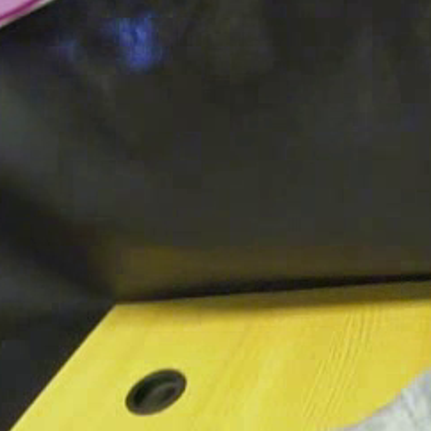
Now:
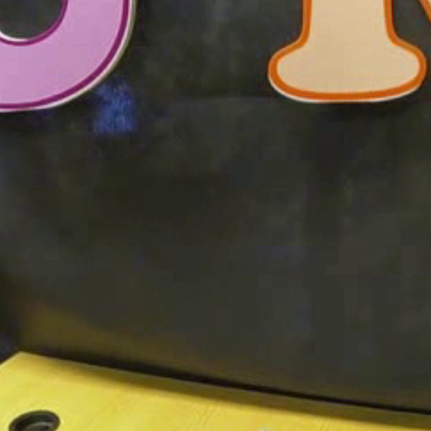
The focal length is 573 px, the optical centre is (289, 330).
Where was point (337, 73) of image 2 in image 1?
out of view
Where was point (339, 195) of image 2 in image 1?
out of view
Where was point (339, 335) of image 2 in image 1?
out of view
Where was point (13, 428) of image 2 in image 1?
[132, 401]
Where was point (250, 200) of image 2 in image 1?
[359, 41]
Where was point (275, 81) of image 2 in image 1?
out of view
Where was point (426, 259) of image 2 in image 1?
out of view
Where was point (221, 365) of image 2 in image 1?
[374, 264]
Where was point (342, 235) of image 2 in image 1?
out of view
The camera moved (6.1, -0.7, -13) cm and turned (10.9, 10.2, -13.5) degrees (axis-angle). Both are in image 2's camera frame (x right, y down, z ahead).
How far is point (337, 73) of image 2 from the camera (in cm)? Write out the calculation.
Match in image 1: out of view, so can't triangulate
Depth ≈ 42.5 cm
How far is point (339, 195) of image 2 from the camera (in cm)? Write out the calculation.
Match in image 1: out of view, so can't triangulate
Depth ≈ 48.3 cm
